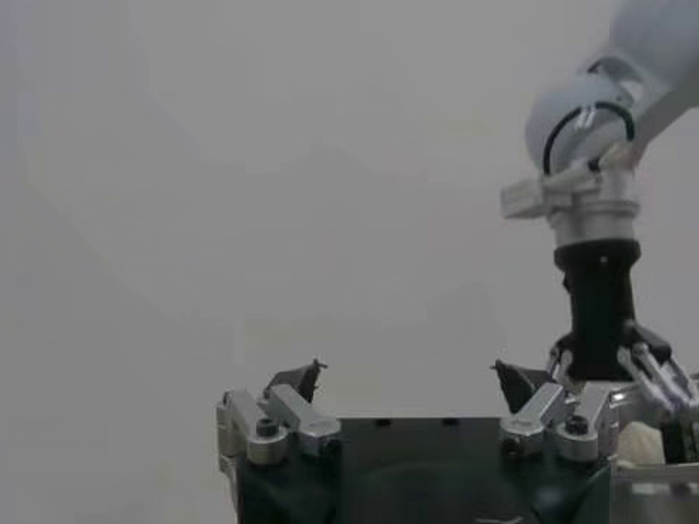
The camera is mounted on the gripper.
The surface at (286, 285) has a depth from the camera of 62.7 centimeters.
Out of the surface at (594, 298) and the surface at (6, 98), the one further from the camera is the surface at (6, 98).
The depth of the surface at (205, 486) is 61.2 centimeters.
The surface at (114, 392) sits 61.1 centimeters from the camera.
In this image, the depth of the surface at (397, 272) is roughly 63.8 centimeters.
